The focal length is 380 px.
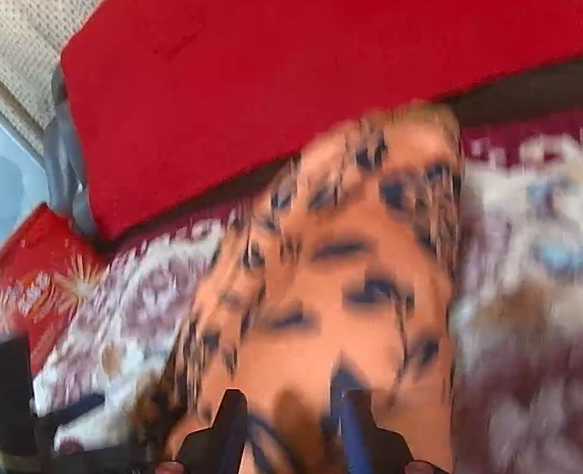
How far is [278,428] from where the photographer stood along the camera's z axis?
141mm

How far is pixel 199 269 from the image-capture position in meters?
0.509

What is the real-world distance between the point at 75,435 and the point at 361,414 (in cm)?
38.9

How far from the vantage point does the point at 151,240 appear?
0.678 meters

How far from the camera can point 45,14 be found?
0.910m

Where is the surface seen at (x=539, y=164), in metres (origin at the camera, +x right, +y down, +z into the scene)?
(0.244, -0.080, 0.312)

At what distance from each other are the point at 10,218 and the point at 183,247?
3.481ft

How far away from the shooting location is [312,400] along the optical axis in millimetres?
143

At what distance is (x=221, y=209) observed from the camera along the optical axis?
1.979ft

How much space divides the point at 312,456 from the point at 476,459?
128 mm

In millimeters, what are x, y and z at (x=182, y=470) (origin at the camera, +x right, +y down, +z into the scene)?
(-25, 51, 70)

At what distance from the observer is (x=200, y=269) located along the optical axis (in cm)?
50.9

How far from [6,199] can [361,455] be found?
154.0 cm

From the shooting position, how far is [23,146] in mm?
1190

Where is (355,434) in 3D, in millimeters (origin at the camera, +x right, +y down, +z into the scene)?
(17, 51, 87)

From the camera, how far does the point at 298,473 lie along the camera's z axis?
0.428ft
